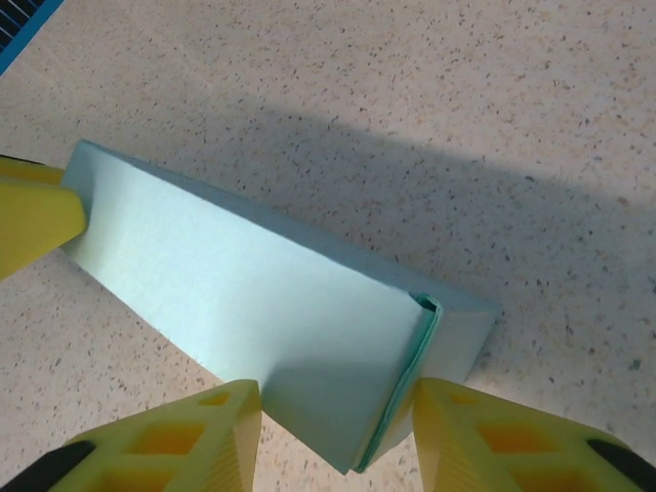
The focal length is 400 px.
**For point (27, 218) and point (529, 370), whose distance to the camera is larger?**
point (529, 370)

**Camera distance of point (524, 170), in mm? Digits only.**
200

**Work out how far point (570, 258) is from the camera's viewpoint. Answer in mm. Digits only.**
176

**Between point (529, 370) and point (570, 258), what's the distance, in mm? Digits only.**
53

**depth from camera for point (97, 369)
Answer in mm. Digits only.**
249

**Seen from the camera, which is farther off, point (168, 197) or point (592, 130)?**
point (592, 130)

